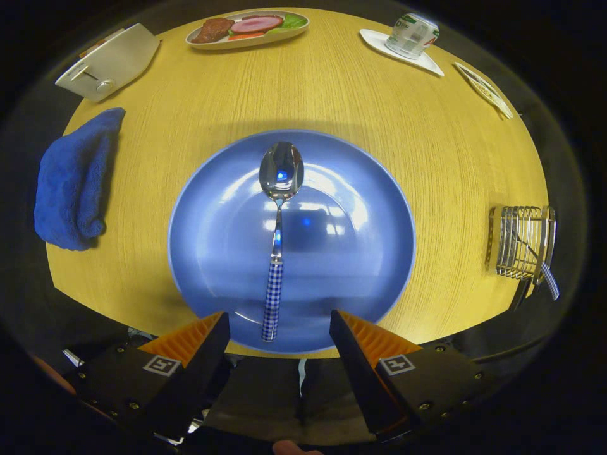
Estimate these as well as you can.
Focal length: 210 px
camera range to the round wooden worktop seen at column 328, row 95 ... 19 cm
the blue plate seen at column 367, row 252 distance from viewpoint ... 19 cm
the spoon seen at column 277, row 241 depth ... 17 cm
